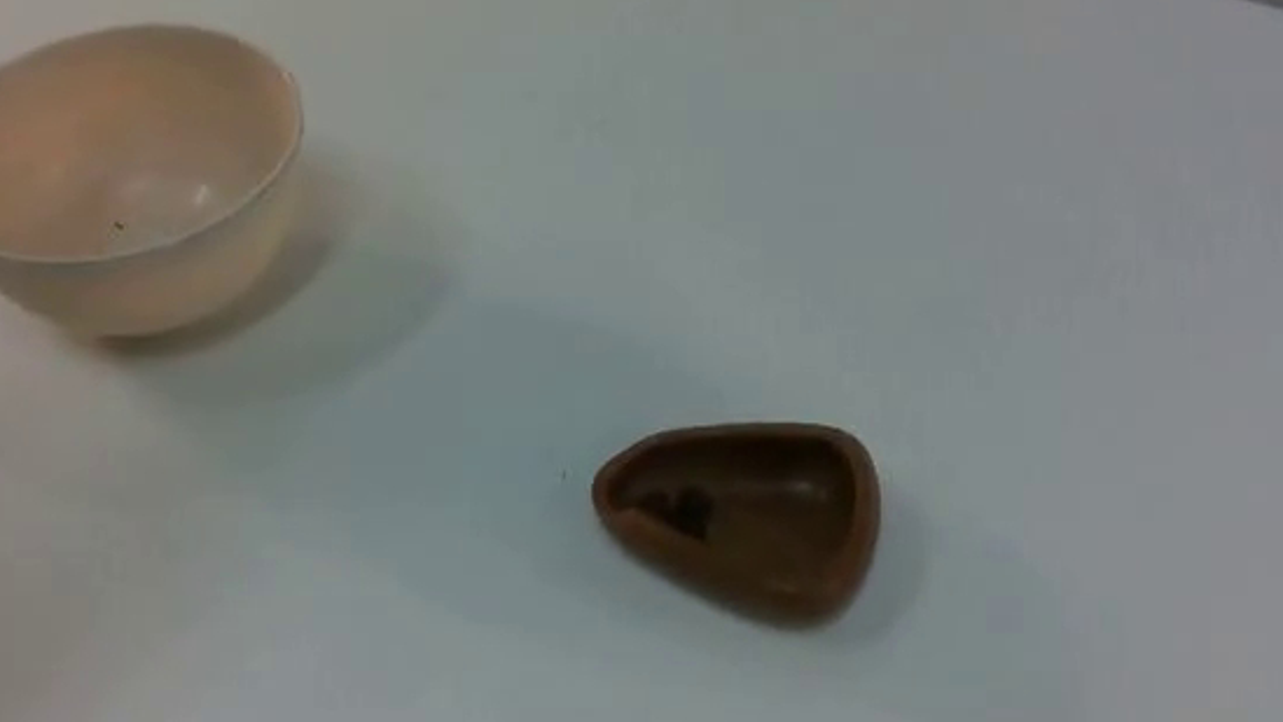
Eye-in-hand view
> How far should the jaws open to grab the small brown rounded-triangle cup at pixel [758, 515]? No need to be exact.
9 centimetres.
> Which is farther from the spot the photo was taken from, the small brown rounded-triangle cup at pixel [758, 515] or the pale peach plastic bowl at pixel [103, 176]?
The pale peach plastic bowl.
